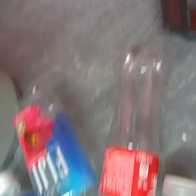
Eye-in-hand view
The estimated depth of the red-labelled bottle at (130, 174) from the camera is 24.8 centimeters.
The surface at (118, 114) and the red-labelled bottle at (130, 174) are 9.1 centimeters apart.
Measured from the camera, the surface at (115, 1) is 38.7 centimeters away.
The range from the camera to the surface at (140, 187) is 24.6 centimeters.
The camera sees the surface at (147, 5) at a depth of 36.6 centimeters.
